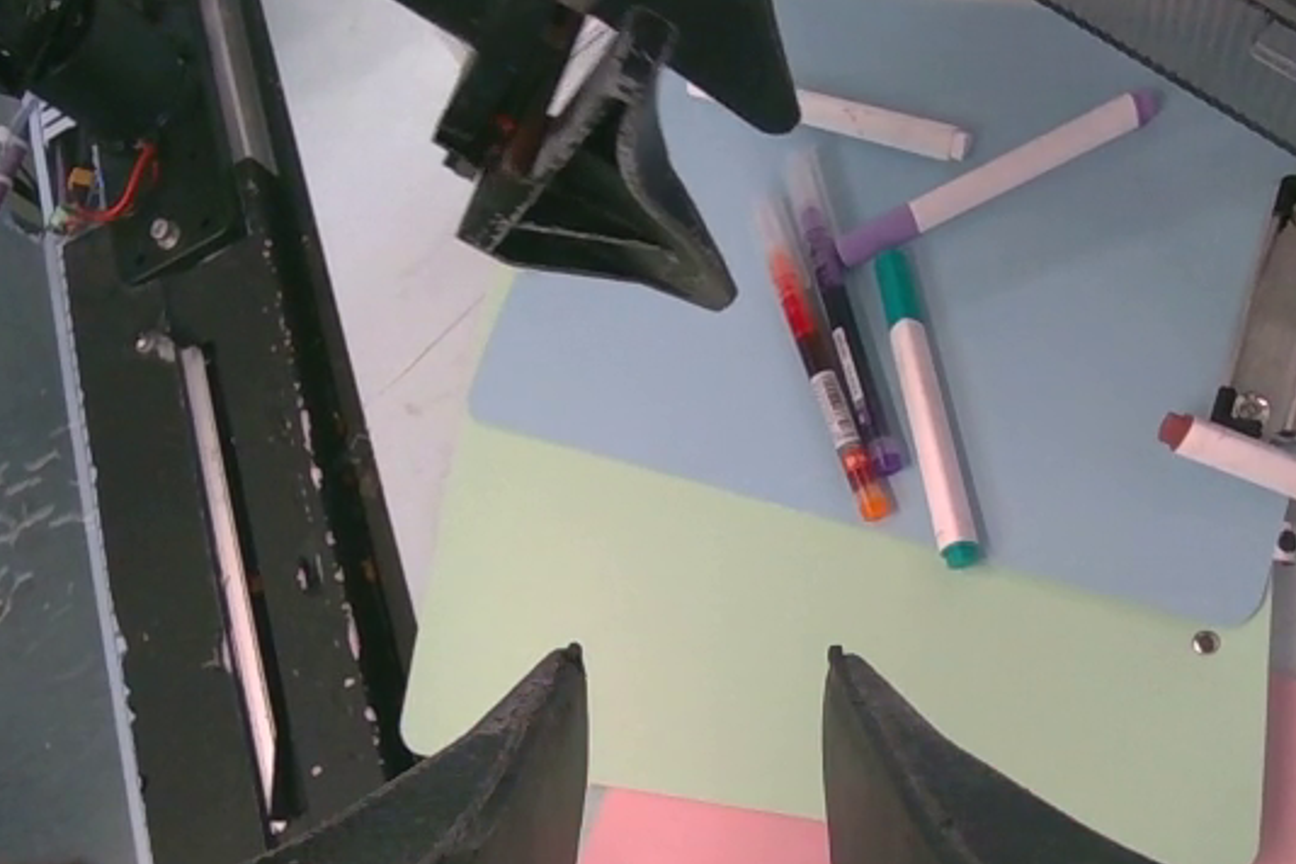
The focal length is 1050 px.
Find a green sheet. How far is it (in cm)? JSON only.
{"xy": [702, 586], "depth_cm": 39.2}
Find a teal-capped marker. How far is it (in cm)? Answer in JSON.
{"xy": [952, 520], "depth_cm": 35.6}
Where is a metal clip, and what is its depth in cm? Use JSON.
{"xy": [1294, 307], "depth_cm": 34.3}
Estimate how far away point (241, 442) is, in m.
0.478
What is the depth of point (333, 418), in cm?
47.3
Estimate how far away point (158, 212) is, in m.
0.511
